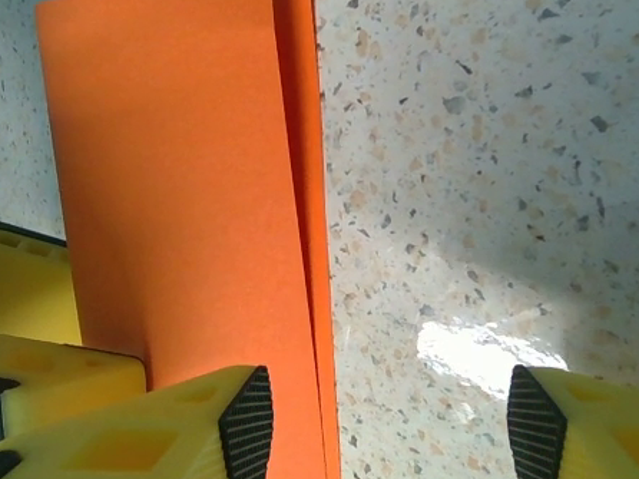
Based on this wrist cam shot, is the orange-red paper sheet at (194,225) left of where the TCP is now? yep
With 10 cm more along my pointing direction, would I still be short of the orange-red paper sheet at (194,225)? nope
